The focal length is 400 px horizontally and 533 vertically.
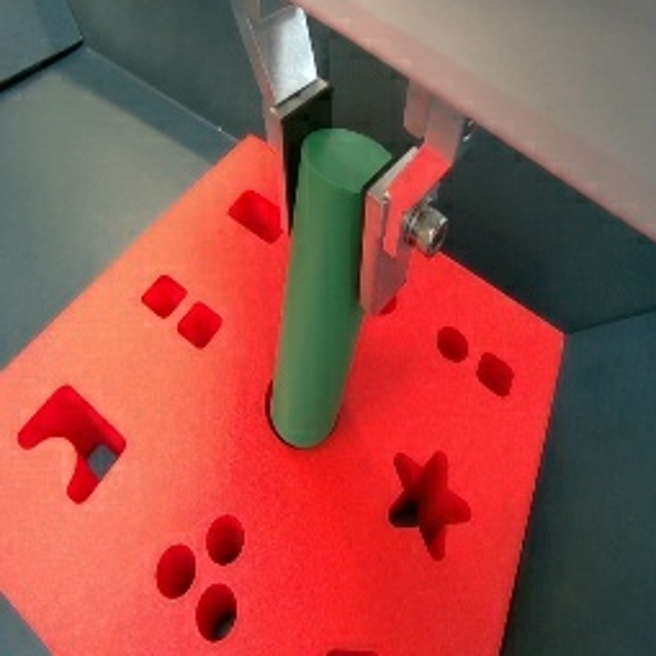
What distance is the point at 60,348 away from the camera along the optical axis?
0.626 feet

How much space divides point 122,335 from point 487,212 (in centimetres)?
23.8

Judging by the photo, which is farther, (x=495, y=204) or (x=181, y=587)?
(x=495, y=204)

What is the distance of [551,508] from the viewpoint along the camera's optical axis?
0.734ft

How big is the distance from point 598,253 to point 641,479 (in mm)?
111

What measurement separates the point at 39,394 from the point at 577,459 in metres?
0.281

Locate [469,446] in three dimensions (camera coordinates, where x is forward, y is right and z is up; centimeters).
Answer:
(19.4, 6.8, -4.3)

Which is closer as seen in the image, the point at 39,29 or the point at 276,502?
the point at 276,502

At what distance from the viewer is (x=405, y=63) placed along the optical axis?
0.076 metres

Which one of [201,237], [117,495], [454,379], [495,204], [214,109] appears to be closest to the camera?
[117,495]

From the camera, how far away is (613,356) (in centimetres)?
25.8

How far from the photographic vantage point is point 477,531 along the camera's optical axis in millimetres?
176

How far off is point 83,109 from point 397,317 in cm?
32.4

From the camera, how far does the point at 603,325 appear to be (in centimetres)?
27.8

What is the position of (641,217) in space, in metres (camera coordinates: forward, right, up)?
(0.061, 0.048, 0.013)

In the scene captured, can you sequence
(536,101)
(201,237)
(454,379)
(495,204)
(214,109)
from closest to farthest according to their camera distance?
(536,101), (454,379), (201,237), (495,204), (214,109)

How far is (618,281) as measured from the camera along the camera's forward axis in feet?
0.859

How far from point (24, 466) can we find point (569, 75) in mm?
206

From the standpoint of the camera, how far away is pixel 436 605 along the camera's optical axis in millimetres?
160

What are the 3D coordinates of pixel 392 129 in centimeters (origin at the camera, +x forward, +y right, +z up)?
(28.5, 4.6, 10.6)

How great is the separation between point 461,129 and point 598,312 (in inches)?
9.46

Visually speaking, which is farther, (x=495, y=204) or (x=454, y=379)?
(x=495, y=204)

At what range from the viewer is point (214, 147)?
35.2cm
